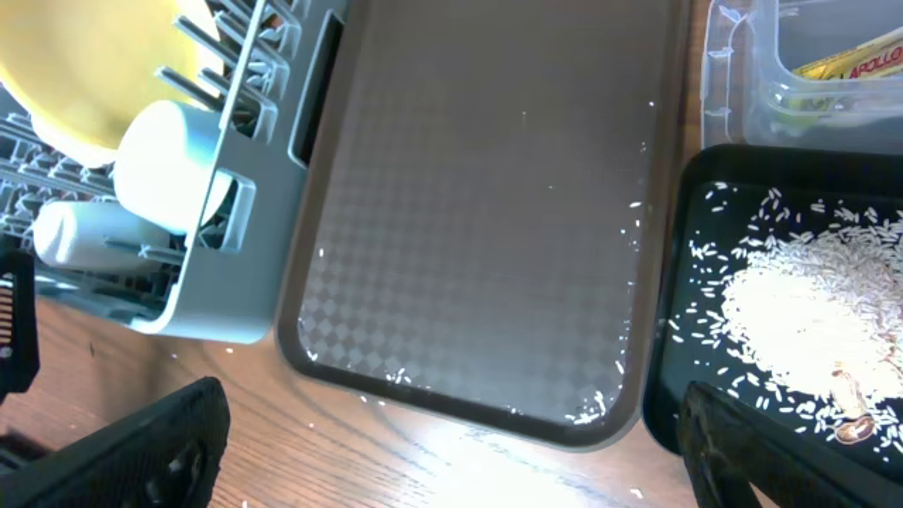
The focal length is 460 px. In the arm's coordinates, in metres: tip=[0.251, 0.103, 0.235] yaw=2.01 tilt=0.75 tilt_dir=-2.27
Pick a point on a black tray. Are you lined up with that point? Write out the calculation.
Black tray: at (706, 353)
Spot straight below the gripper: (575, 381)
Error right in the image ≈ 0.082 m
Error up in the image ≈ 0.019 m
Image right, in the arm's axes = (cos(yaw), sin(yaw)) = (cos(2.01), sin(2.01)) = (-0.425, 0.905)
Image up, in the arm's axes = (-sin(yaw), cos(yaw)) = (-0.905, -0.425)
Move = error right × image right + error up × image up = 0.082 × (-0.425, 0.905) + 0.019 × (-0.905, -0.425) = (-0.052, 0.066) m
New position = tip + move = (0.251, 0.103) + (-0.052, 0.066) = (0.199, 0.169) m
Length of the move = √((-0.052)² + 0.066²) = 0.084 m
Lined up (within 0.02 m)? 0.084 ≥ 0.02, so no
